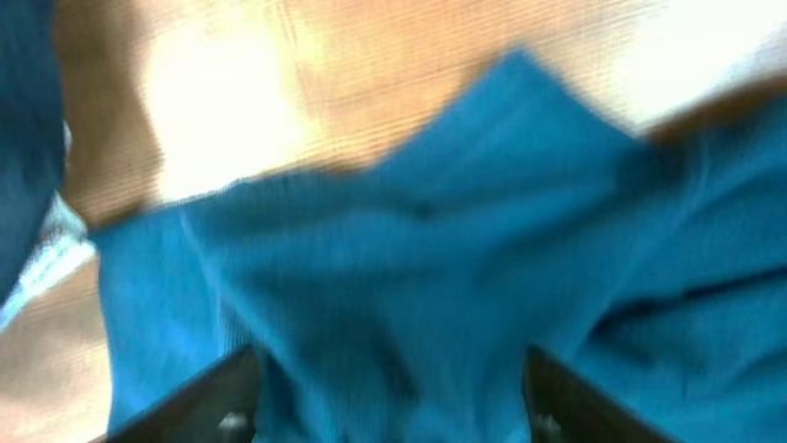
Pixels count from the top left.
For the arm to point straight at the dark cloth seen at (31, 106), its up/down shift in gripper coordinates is 1.9 inches up.
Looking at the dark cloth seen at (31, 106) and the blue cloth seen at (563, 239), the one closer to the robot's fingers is the blue cloth.
